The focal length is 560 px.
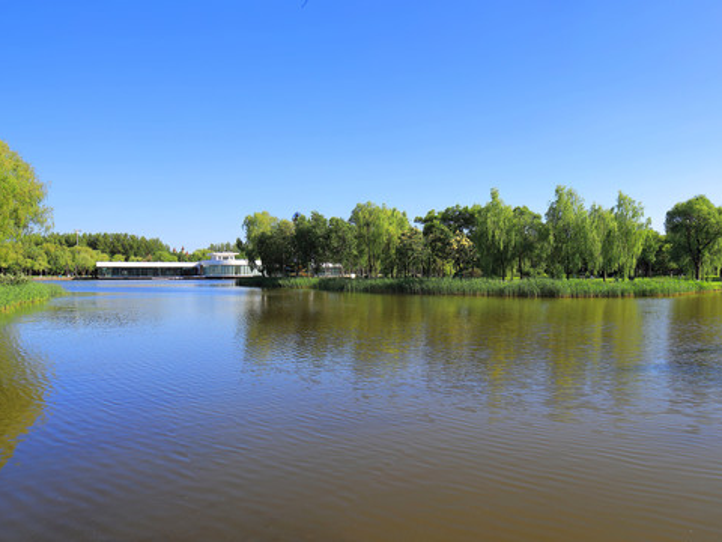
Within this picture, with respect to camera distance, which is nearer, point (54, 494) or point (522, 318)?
point (54, 494)

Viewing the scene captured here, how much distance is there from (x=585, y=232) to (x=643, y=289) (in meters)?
5.82

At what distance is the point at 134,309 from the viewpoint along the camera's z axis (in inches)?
1206

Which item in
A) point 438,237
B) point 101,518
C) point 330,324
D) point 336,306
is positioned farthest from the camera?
point 438,237

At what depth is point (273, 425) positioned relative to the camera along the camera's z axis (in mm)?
7932

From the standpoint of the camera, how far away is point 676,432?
7.67m

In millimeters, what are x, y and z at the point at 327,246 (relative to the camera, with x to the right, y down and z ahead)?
(-3988, -2842, 63500)

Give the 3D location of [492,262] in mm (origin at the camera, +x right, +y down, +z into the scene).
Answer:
(10788, -692, 46882)

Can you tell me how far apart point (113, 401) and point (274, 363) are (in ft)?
14.2

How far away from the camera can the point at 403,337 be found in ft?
59.1

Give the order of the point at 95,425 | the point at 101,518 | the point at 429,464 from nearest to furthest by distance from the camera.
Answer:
the point at 101,518
the point at 429,464
the point at 95,425

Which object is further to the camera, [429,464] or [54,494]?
[429,464]

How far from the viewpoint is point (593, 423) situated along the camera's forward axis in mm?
8071

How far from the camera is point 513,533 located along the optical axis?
4.76 meters

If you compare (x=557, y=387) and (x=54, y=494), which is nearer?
(x=54, y=494)

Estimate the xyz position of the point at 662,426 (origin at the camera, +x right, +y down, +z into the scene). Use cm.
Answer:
(415, 215, 797)

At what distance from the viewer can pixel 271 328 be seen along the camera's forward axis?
20.9 metres

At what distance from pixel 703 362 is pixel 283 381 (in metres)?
9.78

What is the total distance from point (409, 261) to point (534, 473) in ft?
165

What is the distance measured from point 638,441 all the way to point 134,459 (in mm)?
6211

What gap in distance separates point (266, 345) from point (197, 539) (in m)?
11.8

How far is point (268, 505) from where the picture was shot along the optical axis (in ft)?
17.1

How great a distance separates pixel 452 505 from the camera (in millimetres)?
5311
